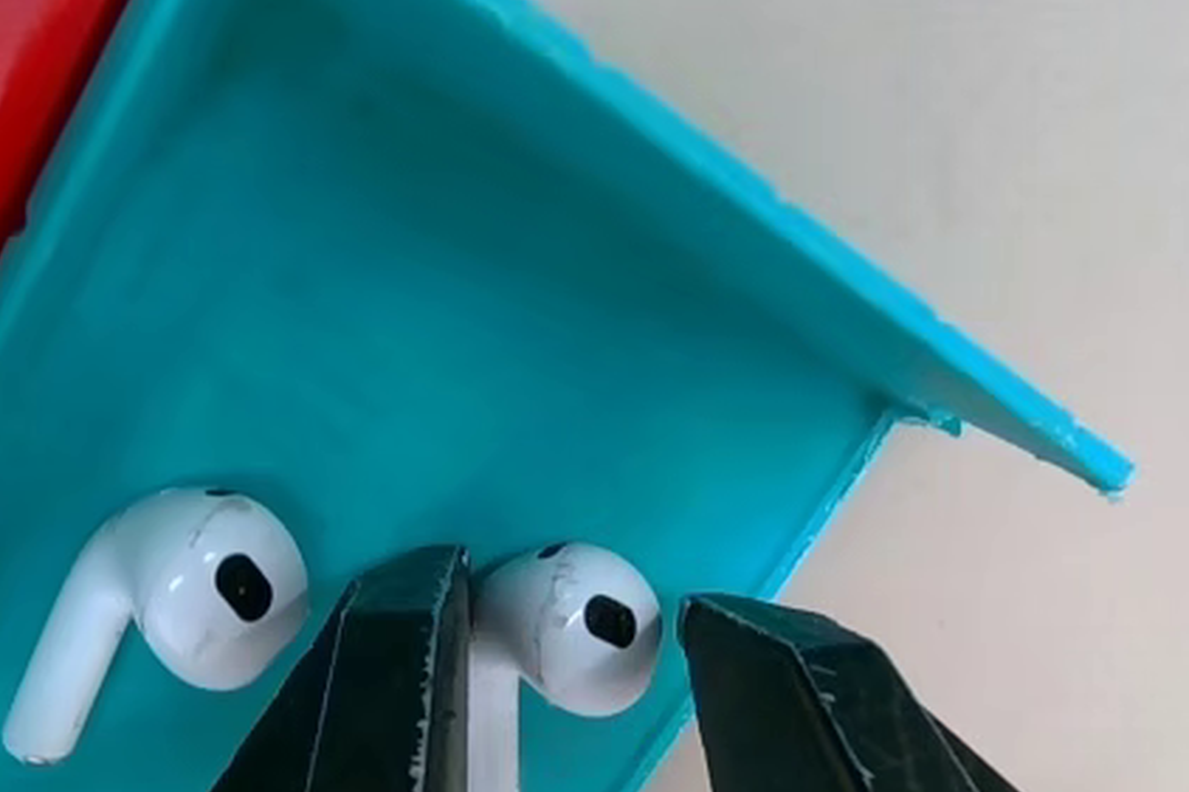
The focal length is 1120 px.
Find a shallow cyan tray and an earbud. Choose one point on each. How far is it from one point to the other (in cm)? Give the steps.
Shallow cyan tray: pixel (367, 263), depth ≈ 9.5 cm
Earbud: pixel (204, 567), depth ≈ 8.9 cm
Offset in the image plane ≈ 2.9 cm
Depth offset = 9.5 - 8.9 = 0.6 cm
Total distance = sqrt(offset in the image plane^2 + depth offset^2) = sqrt(2.9^2 + 0.6^2) = 3.0 cm
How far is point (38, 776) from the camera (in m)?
0.10
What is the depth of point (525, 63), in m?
0.07
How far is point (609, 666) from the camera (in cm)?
9.7
